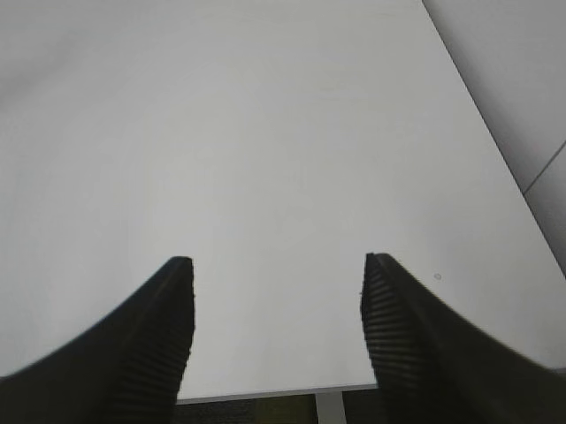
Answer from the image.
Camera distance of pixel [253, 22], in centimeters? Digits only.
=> 62.3
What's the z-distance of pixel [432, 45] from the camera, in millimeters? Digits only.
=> 614
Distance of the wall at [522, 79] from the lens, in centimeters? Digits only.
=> 48.0
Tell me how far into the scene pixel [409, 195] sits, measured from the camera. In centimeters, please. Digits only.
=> 44.8
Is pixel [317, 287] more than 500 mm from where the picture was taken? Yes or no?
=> no
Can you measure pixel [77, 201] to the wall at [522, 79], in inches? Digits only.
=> 19.0
